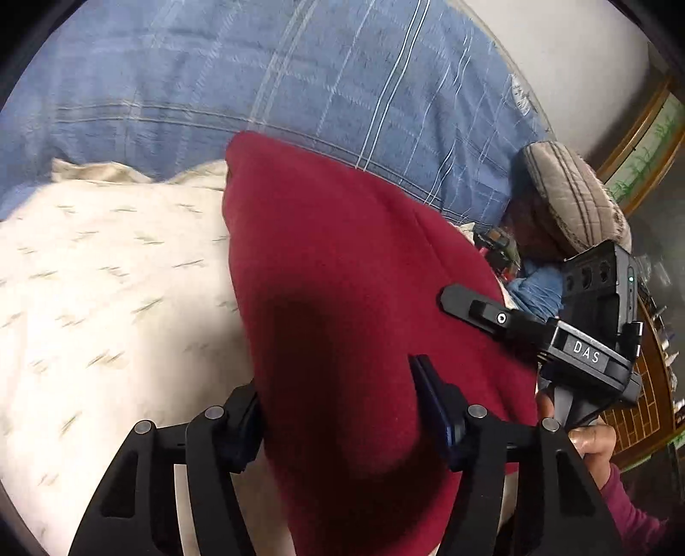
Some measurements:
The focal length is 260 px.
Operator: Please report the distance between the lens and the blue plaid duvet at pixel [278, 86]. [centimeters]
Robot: 21.7 cm
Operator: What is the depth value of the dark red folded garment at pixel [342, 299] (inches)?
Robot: 3.7 in
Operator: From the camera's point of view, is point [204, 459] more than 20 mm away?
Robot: yes
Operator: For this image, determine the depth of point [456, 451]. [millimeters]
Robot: 65 mm
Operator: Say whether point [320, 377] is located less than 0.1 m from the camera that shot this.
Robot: yes
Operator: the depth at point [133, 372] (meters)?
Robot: 0.114 m
